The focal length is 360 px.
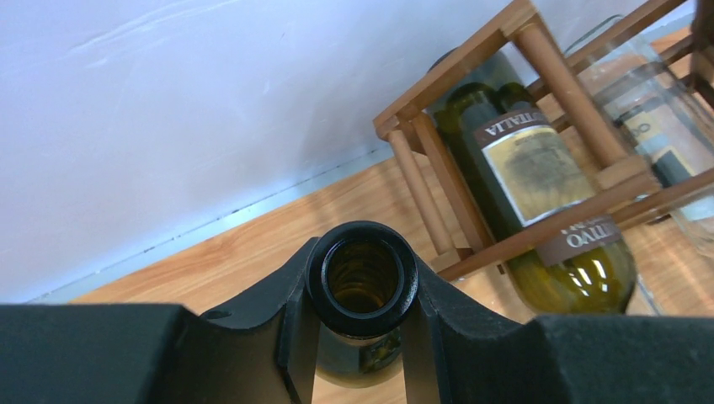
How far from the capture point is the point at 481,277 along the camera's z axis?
1.283 feet

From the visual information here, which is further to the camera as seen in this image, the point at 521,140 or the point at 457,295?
the point at 521,140

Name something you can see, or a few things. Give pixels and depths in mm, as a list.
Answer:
- wine rack [572, 93]: 190 mm
- wine bottle [364, 318]: 105 mm

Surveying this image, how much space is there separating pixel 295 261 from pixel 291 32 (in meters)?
0.202

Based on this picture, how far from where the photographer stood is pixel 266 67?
274mm

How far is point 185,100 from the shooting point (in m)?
0.263

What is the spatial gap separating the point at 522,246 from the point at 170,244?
360mm

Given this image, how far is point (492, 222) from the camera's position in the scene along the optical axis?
24.7 cm

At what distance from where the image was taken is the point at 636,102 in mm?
292

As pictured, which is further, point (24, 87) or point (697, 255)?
point (697, 255)

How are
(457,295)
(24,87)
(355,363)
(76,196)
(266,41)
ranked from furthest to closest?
(76,196)
(266,41)
(24,87)
(355,363)
(457,295)

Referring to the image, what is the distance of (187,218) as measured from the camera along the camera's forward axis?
1.289ft

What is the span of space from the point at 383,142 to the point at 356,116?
0.071m

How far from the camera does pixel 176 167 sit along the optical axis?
319 millimetres

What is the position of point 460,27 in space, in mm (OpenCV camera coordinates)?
(92, -169, 342)

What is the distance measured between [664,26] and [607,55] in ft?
1.313

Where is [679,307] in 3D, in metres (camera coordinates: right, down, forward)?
(0.336, 0.109, 0.382)

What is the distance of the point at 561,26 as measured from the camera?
421 mm
